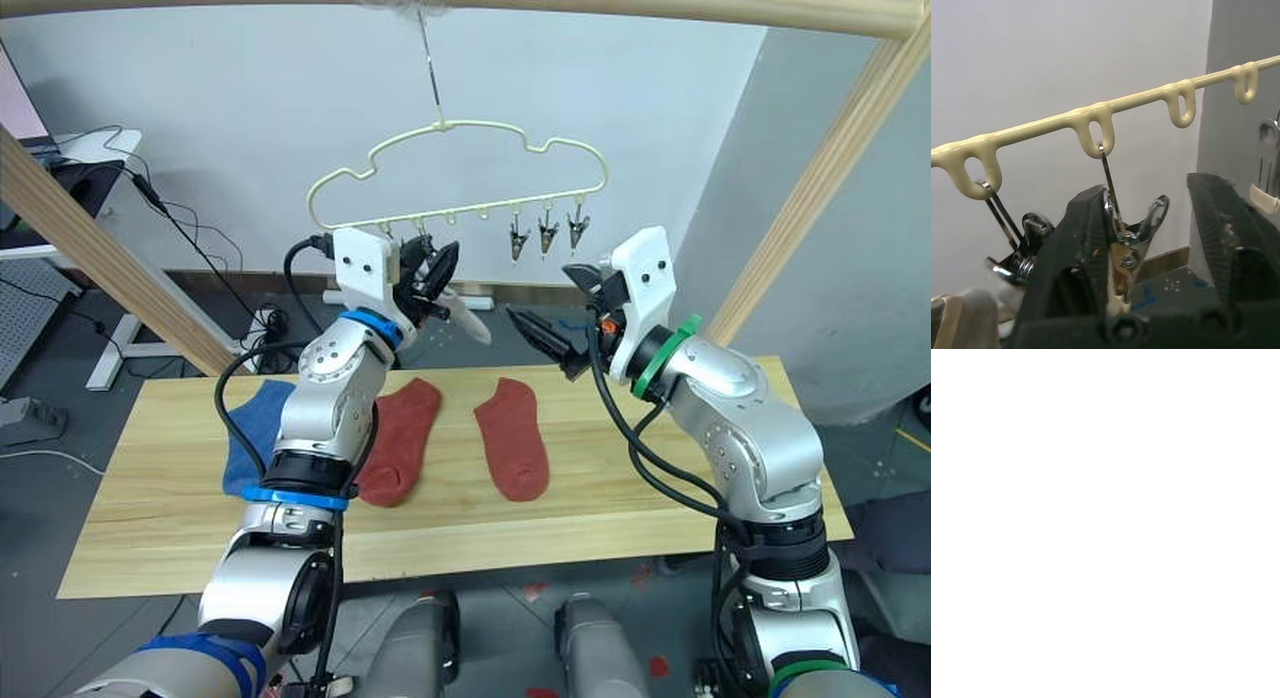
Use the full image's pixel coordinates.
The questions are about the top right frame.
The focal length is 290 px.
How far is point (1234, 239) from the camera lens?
0.068 metres

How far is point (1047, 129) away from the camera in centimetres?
13.5

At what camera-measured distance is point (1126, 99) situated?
144 millimetres

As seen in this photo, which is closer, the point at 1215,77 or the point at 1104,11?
the point at 1215,77

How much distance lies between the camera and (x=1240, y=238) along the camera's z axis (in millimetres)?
67

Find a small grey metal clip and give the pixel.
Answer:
[1128, 232]

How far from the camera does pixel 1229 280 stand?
0.067 m

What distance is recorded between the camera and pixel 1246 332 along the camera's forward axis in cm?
4.9

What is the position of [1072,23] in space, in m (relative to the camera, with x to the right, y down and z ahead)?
(-0.077, -0.359, 0.689)

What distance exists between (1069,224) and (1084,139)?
0.071 metres

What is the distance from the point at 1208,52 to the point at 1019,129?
2.749 ft

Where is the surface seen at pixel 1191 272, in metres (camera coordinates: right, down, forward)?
(0.341, 0.391, 1.121)

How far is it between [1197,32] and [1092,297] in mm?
877

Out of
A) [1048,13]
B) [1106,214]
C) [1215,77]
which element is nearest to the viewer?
[1106,214]

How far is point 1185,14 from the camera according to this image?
29.89 inches

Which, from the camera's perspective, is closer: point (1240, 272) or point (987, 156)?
point (1240, 272)

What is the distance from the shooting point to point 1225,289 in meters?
0.070
